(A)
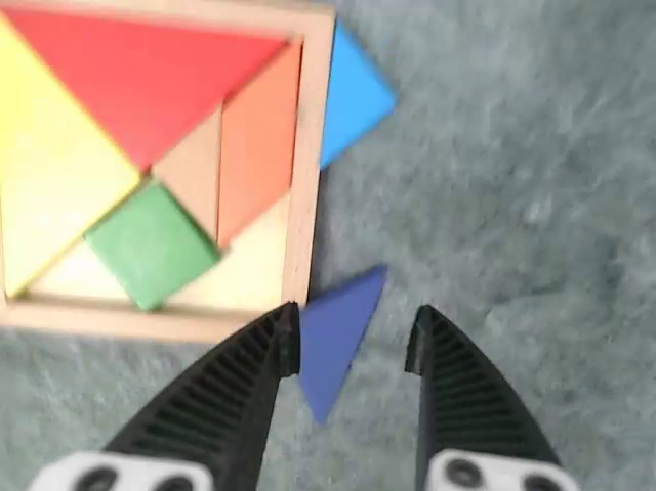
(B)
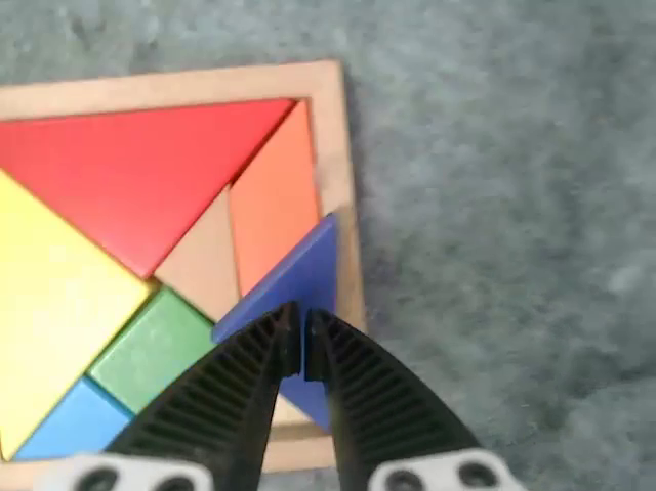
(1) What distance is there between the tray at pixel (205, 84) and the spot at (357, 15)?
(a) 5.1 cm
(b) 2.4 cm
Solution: (a) 5.1 cm
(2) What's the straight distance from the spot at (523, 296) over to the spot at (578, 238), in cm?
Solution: 2.5 cm
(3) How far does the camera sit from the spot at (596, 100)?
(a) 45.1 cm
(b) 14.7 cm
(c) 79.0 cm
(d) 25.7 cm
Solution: (b) 14.7 cm
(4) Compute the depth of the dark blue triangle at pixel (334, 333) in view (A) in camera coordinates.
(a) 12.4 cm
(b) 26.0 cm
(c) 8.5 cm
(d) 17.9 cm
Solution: (d) 17.9 cm
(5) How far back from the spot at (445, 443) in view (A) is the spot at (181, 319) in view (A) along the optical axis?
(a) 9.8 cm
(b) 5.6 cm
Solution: (a) 9.8 cm
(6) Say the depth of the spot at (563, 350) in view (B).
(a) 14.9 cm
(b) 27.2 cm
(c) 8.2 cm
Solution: (a) 14.9 cm
